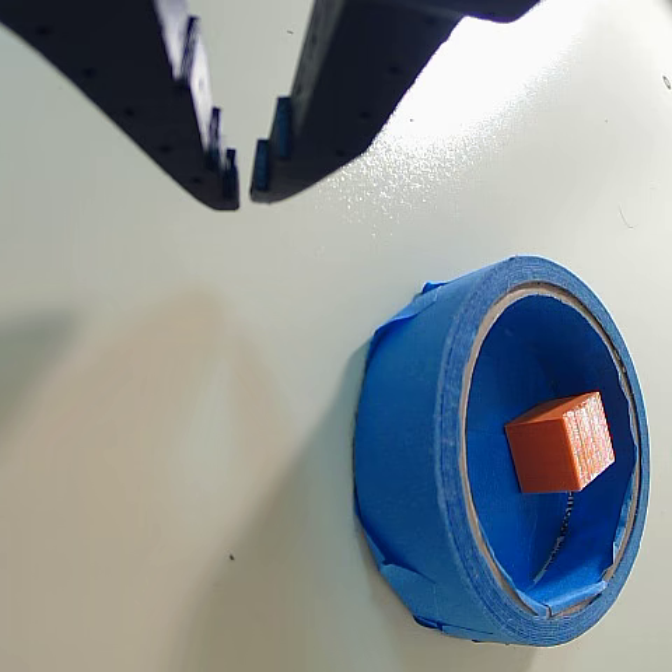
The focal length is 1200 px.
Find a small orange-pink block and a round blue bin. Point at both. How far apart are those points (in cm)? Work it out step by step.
Small orange-pink block: at (560, 444), depth ≈ 17.9 cm
Round blue bin: at (415, 436), depth ≈ 16.1 cm
Gap in the image plane ≈ 2.4 cm
Depth gap = 17.9 - 16.1 = 1.8 cm
Straight-line distance = sqrt(gap in the image plane^2 + depth gap^2) = sqrt(2.4^2 + 1.8^2) = 3.0 cm
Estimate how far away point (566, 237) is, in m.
0.203
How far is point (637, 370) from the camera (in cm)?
21.4
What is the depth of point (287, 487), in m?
0.161
